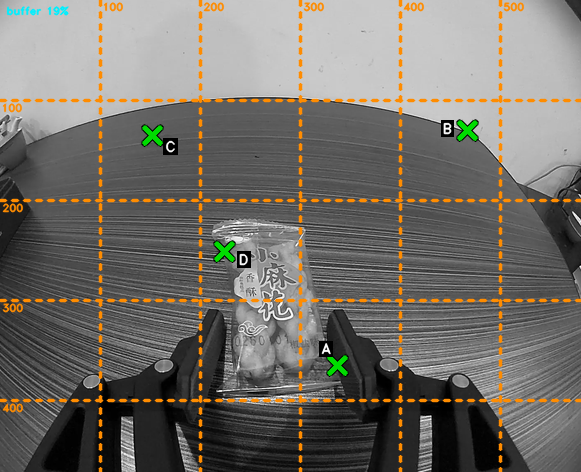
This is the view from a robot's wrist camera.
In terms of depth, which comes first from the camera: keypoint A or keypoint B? Keypoint A
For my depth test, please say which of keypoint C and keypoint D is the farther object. Keypoint C
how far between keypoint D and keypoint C 254 mm
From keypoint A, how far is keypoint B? 507 mm
